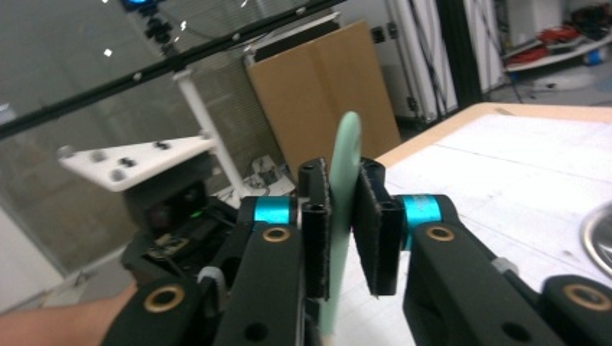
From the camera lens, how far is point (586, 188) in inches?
13.10

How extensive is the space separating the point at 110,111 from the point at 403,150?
7.396ft

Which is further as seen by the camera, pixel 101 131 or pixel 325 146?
pixel 101 131

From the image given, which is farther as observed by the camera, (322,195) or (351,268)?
(351,268)

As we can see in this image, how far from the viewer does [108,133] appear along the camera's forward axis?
222.4cm

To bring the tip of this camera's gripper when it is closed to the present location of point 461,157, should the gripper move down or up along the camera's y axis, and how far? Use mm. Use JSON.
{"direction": "up", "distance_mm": 29}

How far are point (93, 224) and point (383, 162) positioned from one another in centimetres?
245.2

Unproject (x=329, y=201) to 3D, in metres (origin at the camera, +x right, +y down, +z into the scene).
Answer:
(0.007, 0.008, 0.087)

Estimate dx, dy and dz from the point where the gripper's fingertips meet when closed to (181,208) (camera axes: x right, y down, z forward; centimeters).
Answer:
(-8.6, 1.6, 8.3)

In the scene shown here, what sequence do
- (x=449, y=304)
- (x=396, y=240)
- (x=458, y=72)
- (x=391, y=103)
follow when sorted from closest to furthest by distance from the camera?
(x=449, y=304) < (x=396, y=240) < (x=458, y=72) < (x=391, y=103)

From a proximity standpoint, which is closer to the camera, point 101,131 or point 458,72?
point 458,72

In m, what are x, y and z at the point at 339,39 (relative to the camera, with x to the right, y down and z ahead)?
(0.208, -0.808, 1.902)

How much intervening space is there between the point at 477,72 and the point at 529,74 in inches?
70.97

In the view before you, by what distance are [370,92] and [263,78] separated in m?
0.699

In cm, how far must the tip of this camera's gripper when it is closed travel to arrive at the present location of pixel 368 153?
207.3

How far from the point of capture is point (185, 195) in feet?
0.636

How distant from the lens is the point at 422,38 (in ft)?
4.137

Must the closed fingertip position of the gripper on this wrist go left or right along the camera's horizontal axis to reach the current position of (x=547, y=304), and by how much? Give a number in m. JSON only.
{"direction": "right", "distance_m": 0.032}

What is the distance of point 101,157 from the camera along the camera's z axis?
18.0cm

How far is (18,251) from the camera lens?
2146 millimetres

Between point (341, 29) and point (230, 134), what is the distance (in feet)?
3.910

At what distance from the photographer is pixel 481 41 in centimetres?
229.0

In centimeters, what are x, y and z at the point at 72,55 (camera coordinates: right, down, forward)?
(-152.6, -76.8, 203.9)

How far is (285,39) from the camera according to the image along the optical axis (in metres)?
2.036

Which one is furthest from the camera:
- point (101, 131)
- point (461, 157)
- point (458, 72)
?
point (101, 131)

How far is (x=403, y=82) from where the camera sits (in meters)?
2.292

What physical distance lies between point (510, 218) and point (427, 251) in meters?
0.338
